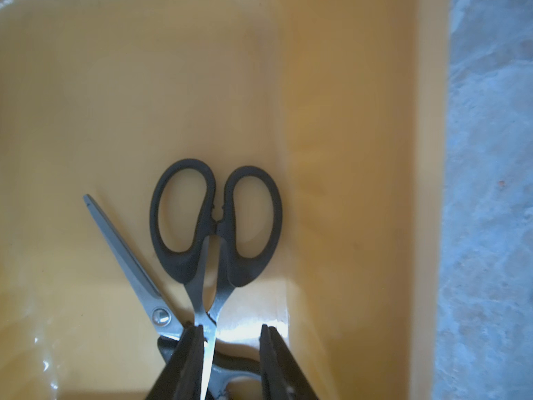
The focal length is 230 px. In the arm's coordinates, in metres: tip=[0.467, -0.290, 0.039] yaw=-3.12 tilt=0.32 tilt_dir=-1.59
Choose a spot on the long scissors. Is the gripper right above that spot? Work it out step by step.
Long scissors: at (238, 269)
Where the gripper would land: (234, 303)
Error right in the picture ≈ 0.002 m
Error up in the picture ≈ 0.018 m
Picture right, in the arm's axes = (cos(yaw), sin(yaw)) = (cos(-3.12), sin(-3.12)) = (-1.000, -0.022)
Picture up, in the arm's axes = (-sin(yaw), cos(yaw)) = (0.022, -1.000)
Move = error right · picture right + error up · picture up = 0.002 · (-1.000, -0.022) + 0.018 · (0.022, -1.000) = (-0.002, -0.018) m
Goal = tip + move = (0.467, -0.290) + (-0.002, -0.018) = (0.465, -0.308) m
Distance to move = √((-0.002)² + (-0.018)²) = 0.018 m
Lined up (within 0.02 m)? 0.018 < 0.02, so yes
